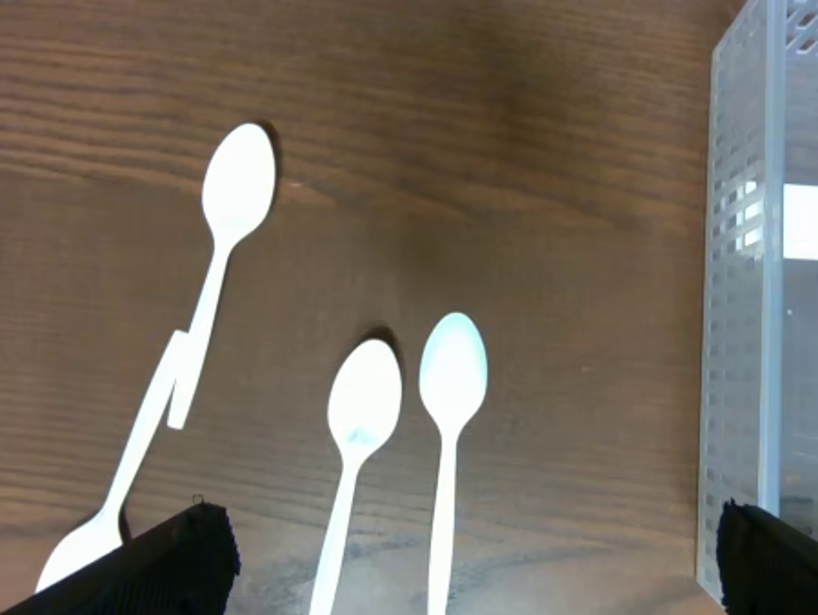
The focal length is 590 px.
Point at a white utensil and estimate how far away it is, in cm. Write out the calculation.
Position in the image: (240, 170)
Edges: (178, 429), (254, 123)
Apparent size = sqrt((254 - 178)**2 + (429 - 123)**2) = 315 px
Real size ~ 17.2 cm
Distance from the camera = focal length * real size / apparent size = 590 * 17.2 / 315 = 32.2 cm
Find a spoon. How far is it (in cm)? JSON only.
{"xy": [366, 388], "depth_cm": 31.7}
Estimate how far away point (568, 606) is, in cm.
32.6
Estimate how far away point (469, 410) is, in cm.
32.7
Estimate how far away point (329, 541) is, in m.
0.319
